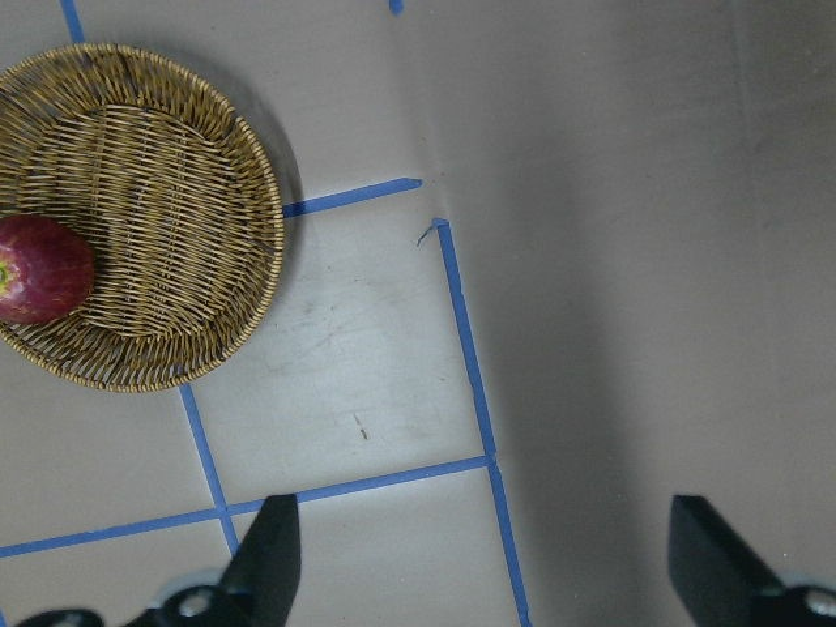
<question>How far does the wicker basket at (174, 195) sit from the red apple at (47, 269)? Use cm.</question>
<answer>10.2 cm.</answer>
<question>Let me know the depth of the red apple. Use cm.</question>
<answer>42.0 cm.</answer>
